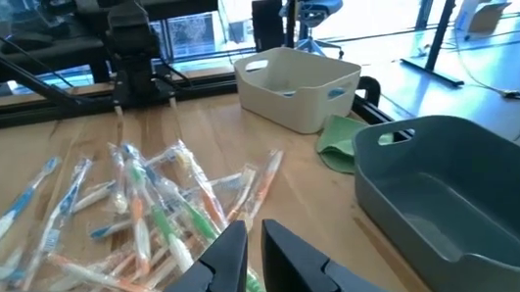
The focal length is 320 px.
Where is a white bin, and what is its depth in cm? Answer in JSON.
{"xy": [309, 97], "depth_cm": 46.6}
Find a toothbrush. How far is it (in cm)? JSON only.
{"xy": [0, 228], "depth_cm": 36.8}
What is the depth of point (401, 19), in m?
3.778
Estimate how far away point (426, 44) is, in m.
3.510
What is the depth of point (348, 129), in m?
0.477
